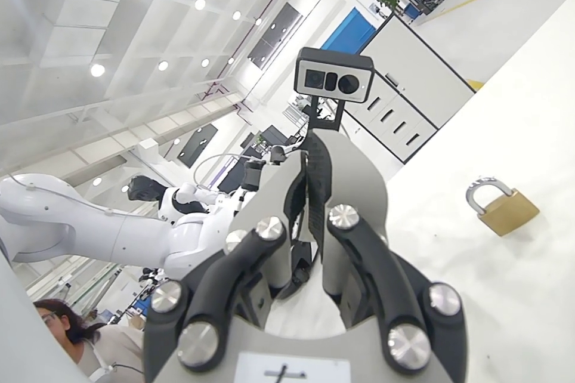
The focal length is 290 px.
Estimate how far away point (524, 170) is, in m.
0.301
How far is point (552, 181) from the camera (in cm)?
26.4
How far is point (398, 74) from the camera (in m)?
1.851
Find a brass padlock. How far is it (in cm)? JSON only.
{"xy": [511, 209], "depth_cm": 25.8}
